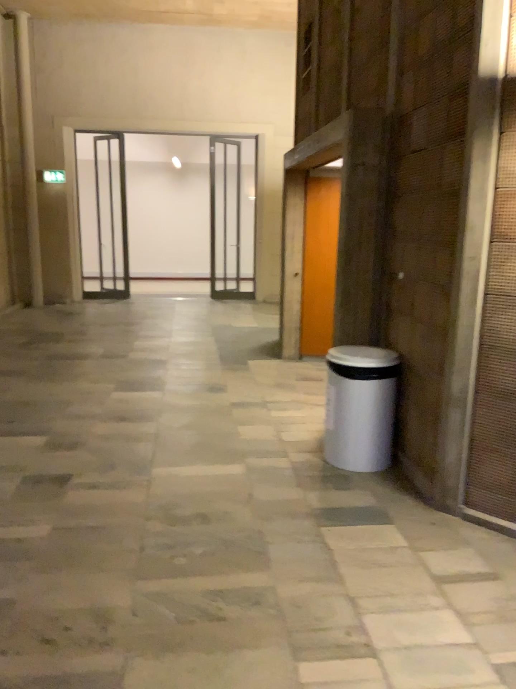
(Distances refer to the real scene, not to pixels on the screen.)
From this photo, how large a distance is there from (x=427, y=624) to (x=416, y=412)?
55.5 inches

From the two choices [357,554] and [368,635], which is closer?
[368,635]

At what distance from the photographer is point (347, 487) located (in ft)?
11.2

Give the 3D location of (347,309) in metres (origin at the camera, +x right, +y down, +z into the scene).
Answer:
(0.62, -0.19, 4.00)

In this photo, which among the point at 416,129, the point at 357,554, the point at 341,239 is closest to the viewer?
the point at 357,554

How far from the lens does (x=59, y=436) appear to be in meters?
4.09

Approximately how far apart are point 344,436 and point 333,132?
224 centimetres

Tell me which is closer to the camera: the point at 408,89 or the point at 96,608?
the point at 96,608

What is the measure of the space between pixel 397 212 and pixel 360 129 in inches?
23.8

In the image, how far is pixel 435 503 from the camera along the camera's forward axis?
10.5ft

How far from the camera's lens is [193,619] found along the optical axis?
7.38ft

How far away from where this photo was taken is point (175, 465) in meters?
3.65

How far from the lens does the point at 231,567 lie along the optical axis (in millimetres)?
2590

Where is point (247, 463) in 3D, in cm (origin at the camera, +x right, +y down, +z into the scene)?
(-6, 81, 372)

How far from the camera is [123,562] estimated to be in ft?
8.55

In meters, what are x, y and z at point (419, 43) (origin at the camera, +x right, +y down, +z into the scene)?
(0.97, -1.76, 3.45)

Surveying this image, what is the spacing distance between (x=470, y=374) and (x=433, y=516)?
80 centimetres

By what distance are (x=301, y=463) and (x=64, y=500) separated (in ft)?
4.80

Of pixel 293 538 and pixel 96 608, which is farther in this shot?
pixel 293 538

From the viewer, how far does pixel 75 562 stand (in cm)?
260

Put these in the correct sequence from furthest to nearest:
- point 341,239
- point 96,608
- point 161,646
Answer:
point 341,239, point 96,608, point 161,646

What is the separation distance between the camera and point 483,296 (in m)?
2.87

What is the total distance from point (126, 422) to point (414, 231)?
8.16 ft
